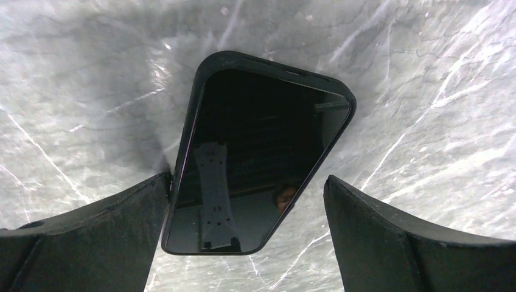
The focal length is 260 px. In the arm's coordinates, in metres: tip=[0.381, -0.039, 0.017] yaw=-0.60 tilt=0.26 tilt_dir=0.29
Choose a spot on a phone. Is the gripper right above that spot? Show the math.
Phone: at (261, 146)
Going straight down, the gripper lands at: (246, 178)
Offset right in the image ≈ 0.008 m
Offset up in the image ≈ 0.025 m
Image right, in the arm's axes = (cos(yaw), sin(yaw)) = (cos(-0.60), sin(-0.60)) = (0.825, -0.565)
Image up, in the arm's axes = (-sin(yaw), cos(yaw)) = (0.565, 0.825)
Move = offset right × image right + offset up × image up = 0.008 × (0.825, -0.565) + 0.025 × (0.565, 0.825) = (0.021, 0.016) m
Target = tip + move = (0.381, -0.039) + (0.021, 0.016) = (0.402, -0.023) m
Length of the move = √(0.021² + 0.016²) = 0.026 m
Lined up (within 0.02 m)? 0.026 ≥ 0.02, so no
